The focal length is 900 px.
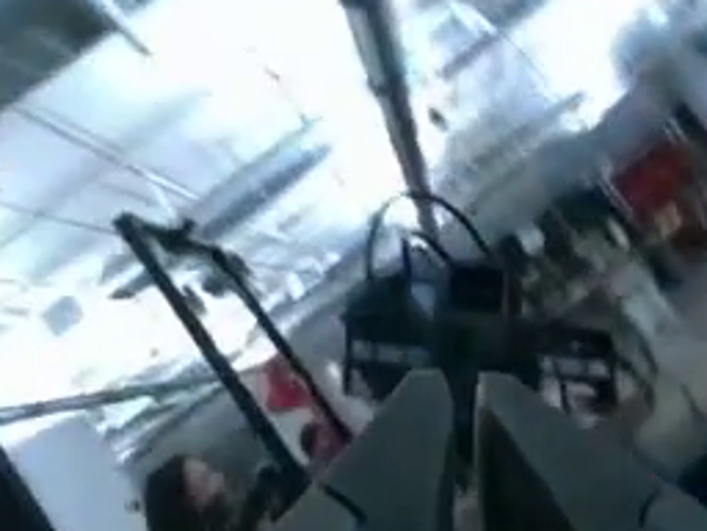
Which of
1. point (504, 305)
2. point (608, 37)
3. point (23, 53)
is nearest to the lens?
point (504, 305)

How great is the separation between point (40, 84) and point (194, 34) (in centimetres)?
52.4

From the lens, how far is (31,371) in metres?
4.065

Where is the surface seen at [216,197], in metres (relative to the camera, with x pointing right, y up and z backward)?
(-0.567, 0.283, -3.777)

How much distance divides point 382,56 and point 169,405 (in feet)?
6.692

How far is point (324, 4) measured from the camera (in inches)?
125.71

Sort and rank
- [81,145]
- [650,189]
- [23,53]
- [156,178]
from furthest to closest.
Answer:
[650,189] > [156,178] > [81,145] > [23,53]

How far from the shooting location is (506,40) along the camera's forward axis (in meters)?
3.756

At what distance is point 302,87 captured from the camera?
348.3 centimetres

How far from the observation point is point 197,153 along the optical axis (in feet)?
11.596

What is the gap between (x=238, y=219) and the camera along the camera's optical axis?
390.8cm

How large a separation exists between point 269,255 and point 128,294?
0.651 meters

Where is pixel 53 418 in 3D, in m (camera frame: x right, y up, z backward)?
(-1.395, -0.715, -4.246)

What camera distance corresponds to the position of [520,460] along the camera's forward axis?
8.5cm

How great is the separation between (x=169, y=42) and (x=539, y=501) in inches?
121.48

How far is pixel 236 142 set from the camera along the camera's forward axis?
11.738 feet

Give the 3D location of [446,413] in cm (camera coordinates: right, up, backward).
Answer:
(1.0, -1.5, -9.2)

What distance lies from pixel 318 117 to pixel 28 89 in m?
1.199

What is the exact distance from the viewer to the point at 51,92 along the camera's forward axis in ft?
9.606

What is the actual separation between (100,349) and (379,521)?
4322 millimetres

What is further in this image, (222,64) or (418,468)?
(222,64)

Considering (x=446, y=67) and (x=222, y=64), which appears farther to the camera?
(x=446, y=67)

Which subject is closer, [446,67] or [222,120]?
[222,120]
